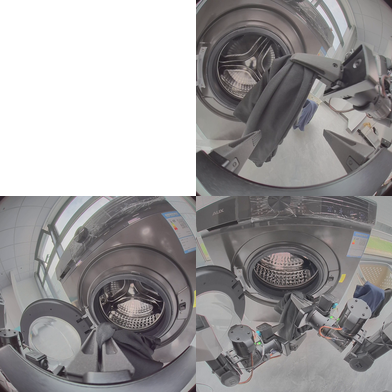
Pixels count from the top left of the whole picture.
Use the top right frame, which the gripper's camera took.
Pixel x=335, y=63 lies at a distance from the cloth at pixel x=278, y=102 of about 95 mm.
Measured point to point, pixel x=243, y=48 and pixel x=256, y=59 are 122 mm apart.
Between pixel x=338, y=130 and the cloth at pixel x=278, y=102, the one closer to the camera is the cloth at pixel x=278, y=102.
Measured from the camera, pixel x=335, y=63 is 70 mm away.
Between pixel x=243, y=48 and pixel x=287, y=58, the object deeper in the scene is pixel x=243, y=48.
